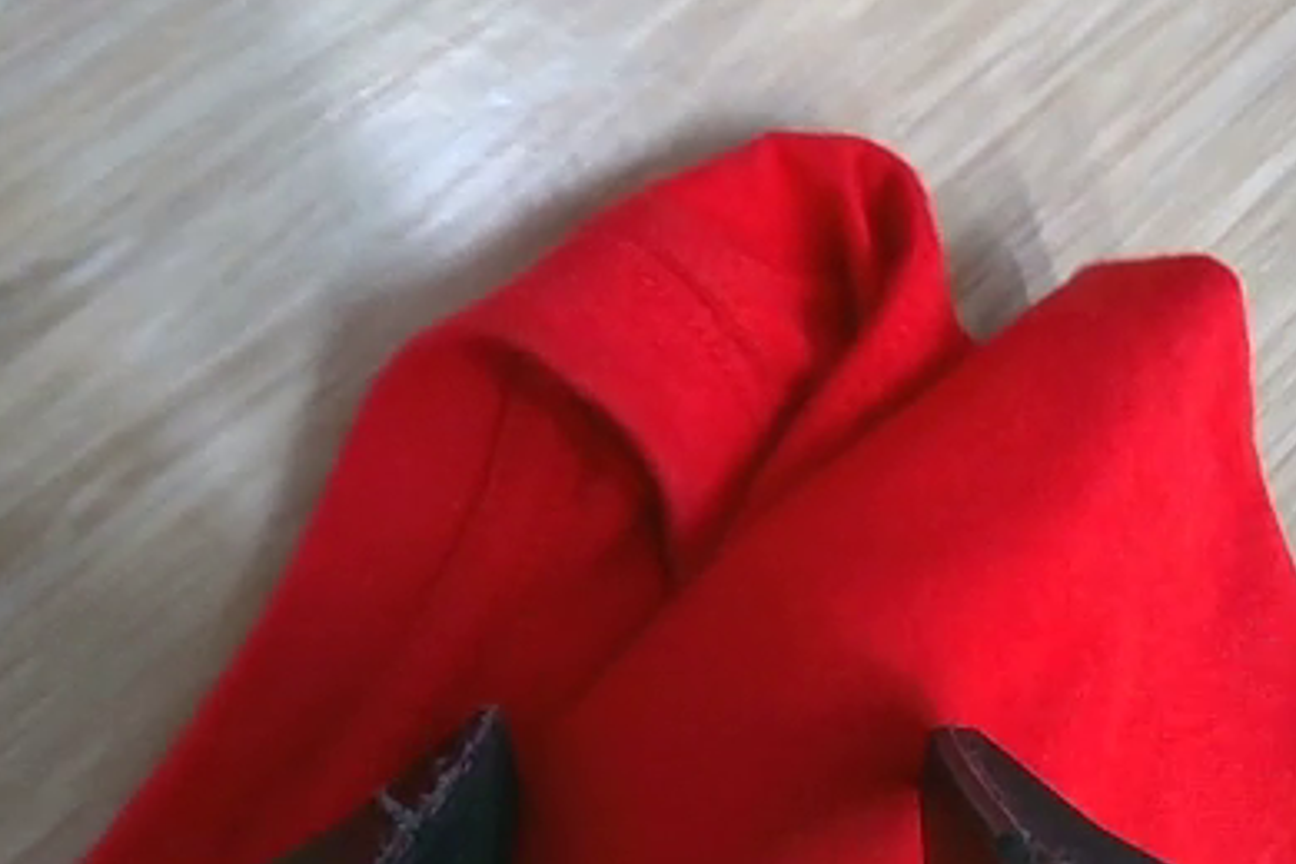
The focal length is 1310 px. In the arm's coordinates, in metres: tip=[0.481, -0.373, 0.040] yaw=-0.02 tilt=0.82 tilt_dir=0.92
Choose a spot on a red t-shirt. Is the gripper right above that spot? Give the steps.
Red t-shirt: pixel (702, 500)
Where the gripper would land: (724, 731)
Error right in the image ≈ -0.001 m
Error up in the image ≈ 0.026 m
Image right, in the arm's axes = (cos(yaw), sin(yaw)) = (cos(-0.02), sin(-0.02)) = (1.000, -0.020)
Image up, in the arm's axes = (-sin(yaw), cos(yaw)) = (0.020, 1.000)
Move = error right × image right + error up × image up = -0.001 × (1.000, -0.020) + 0.026 × (0.020, 1.000) = (0.000, 0.026) m
Goal = tip + move = (0.481, -0.373) + (0.000, 0.026) = (0.481, -0.347) m
Distance to move = √(0.000² + 0.026²) = 0.026 m
Lined up (within 0.02 m)? 0.026 ≥ 0.02, so no
